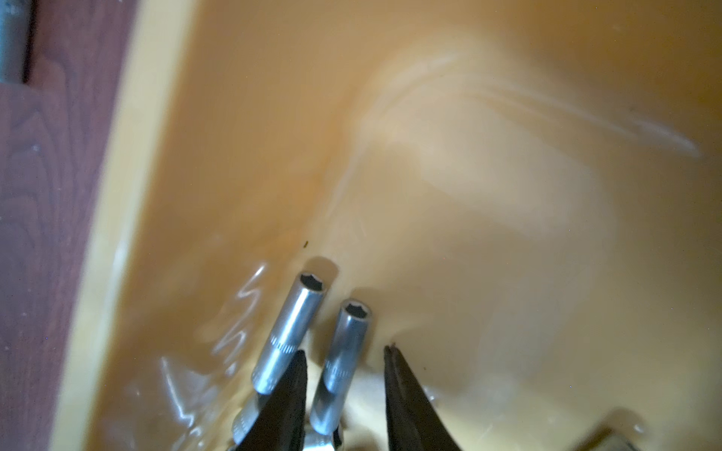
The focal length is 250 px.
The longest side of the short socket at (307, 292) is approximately 0.05 metres.
